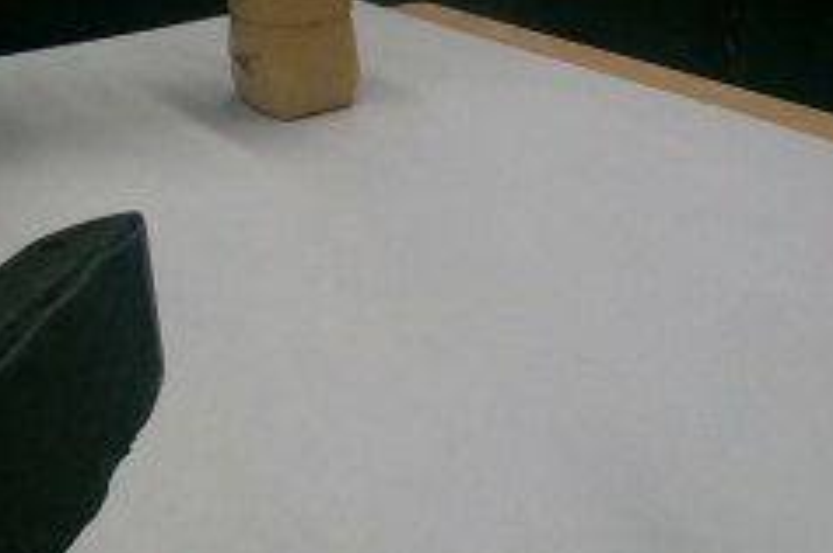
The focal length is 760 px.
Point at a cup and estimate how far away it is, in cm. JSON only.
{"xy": [292, 36], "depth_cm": 43.1}
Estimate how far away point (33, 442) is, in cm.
6.7
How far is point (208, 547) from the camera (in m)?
0.194
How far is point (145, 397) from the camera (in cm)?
8.5
